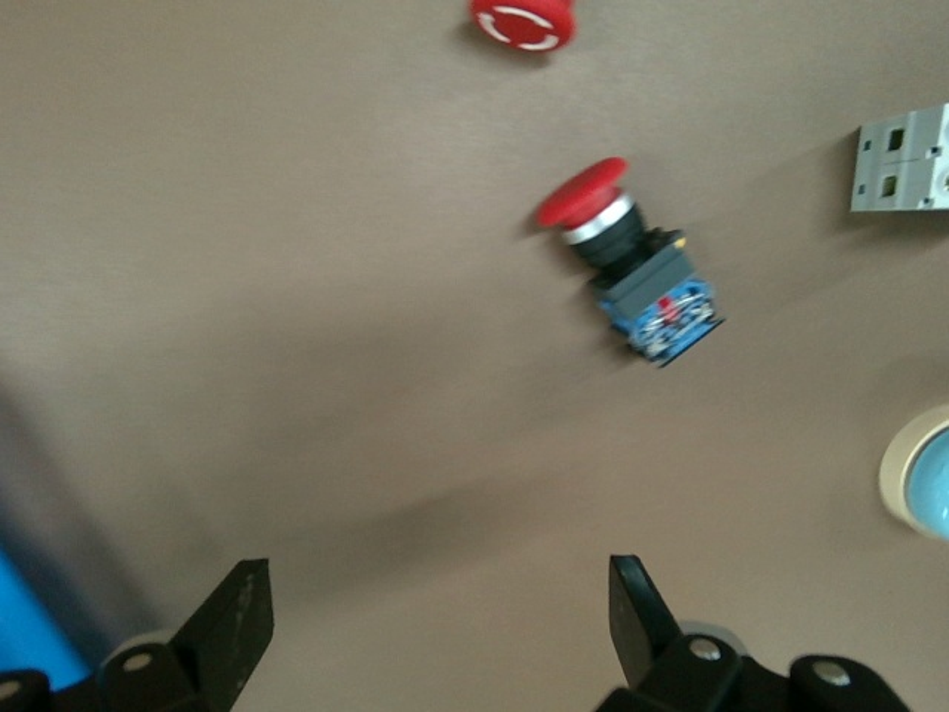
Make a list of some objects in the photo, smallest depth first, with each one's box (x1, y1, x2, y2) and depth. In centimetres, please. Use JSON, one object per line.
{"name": "red emergency stop button", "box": [537, 157, 627, 230], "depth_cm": 20.8}
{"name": "white circuit breaker", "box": [851, 104, 949, 212], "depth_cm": 21.7}

